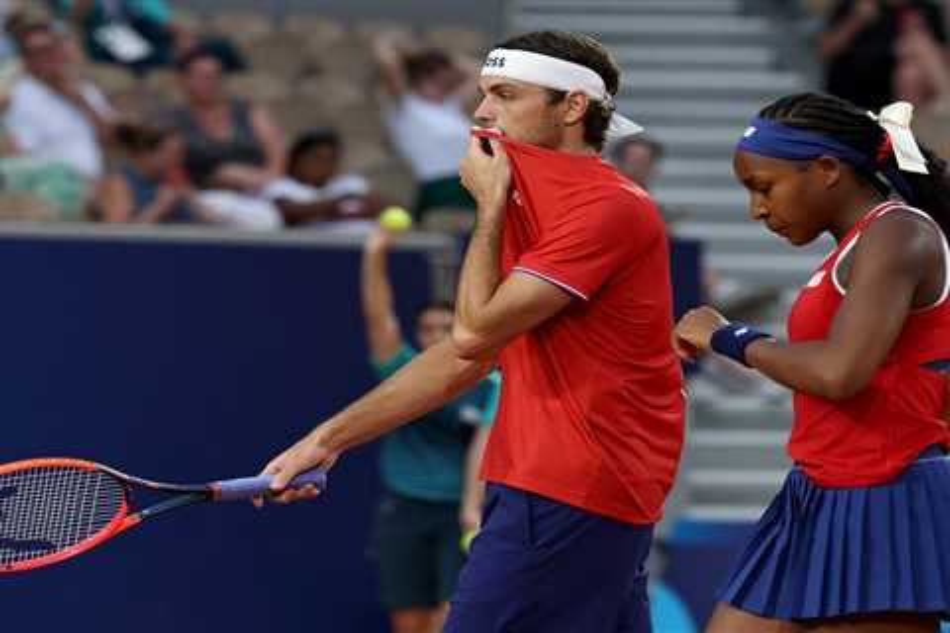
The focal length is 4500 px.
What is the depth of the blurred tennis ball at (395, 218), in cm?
1617.2
